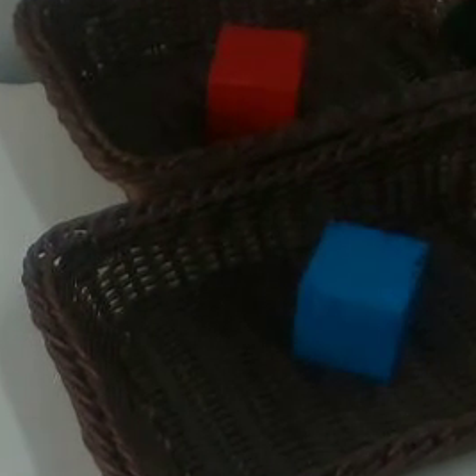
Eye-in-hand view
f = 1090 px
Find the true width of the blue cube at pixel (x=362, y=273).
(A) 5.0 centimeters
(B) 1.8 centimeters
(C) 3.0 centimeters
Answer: (A)
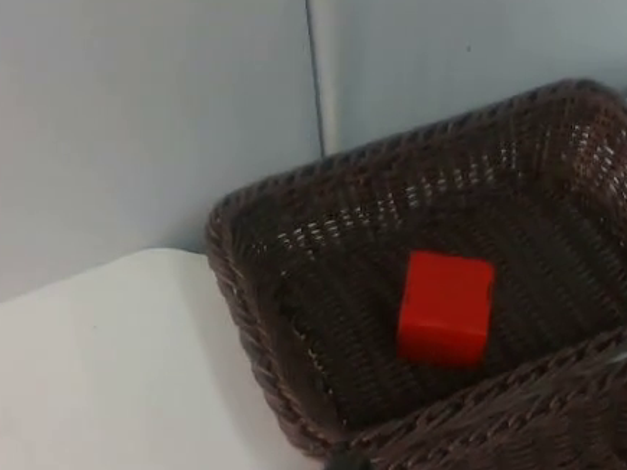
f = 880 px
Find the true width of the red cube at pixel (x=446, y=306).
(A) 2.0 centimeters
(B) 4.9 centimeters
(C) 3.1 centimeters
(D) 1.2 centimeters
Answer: (B)
